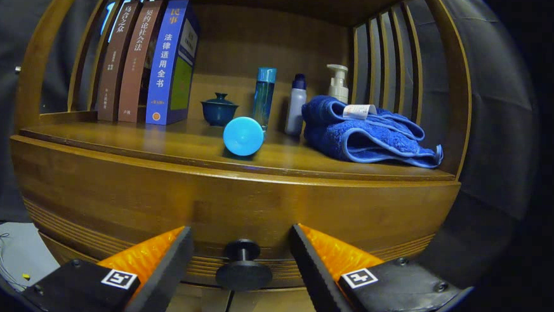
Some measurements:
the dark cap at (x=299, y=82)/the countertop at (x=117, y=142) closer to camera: the countertop
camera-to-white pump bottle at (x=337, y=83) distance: 0.40 metres
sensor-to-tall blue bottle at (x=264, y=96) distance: 0.37 metres
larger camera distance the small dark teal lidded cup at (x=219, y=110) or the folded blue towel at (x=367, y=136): the small dark teal lidded cup
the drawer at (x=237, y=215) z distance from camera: 0.13 metres
